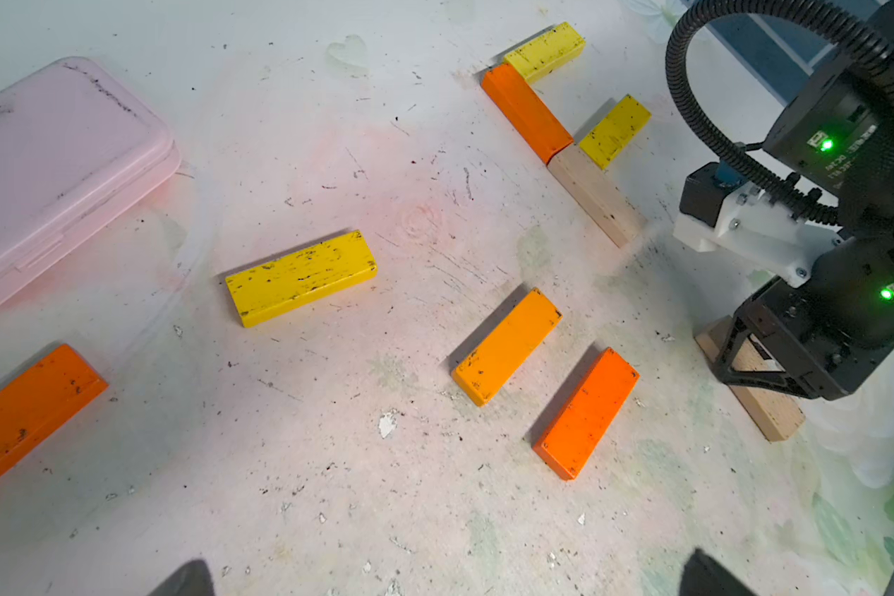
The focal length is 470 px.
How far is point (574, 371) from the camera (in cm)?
33.5
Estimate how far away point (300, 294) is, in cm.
29.4
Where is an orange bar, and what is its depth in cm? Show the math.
Position in the image: (506, 87)
Edges: (491, 69), (559, 151)
Span in the image = √((559 - 491)² + (151 - 69)²) = 107 px
Actual span ≈ 8.7 cm
Depth = focal length × actual span / span in the image = 470 × 8.7 / 107 = 38.2 cm
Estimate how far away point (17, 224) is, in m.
0.253
